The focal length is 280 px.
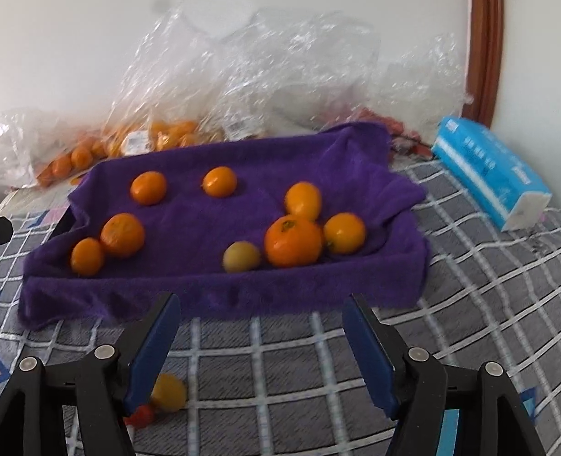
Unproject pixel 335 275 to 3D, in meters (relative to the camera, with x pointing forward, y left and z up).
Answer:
(0.181, -0.036, -0.031)

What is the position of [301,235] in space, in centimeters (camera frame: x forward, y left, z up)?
(20.2, -1.5, -0.6)

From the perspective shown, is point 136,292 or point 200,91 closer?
point 136,292

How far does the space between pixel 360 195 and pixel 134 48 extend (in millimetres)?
435

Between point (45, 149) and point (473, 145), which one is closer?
point (473, 145)

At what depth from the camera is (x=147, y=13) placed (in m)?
0.327

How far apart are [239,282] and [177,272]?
7.3 cm

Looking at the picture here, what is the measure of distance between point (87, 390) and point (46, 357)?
18.2cm

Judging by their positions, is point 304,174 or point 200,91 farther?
point 200,91

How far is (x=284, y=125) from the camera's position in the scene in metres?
0.359

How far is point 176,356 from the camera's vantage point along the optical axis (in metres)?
0.170

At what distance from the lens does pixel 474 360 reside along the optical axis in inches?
5.75

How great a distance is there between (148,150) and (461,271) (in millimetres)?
412

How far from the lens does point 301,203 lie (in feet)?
0.813

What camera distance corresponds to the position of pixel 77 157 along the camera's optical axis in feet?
1.221

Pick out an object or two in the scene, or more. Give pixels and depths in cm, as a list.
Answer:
- orange citrus fruits (293, 242): 20.0 cm
- small yellow fruit (170, 392): 13.6 cm
- purple towel-lined tray (220, 292): 17.8 cm

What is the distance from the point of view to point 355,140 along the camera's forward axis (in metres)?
0.325

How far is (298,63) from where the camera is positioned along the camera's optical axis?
0.302 metres
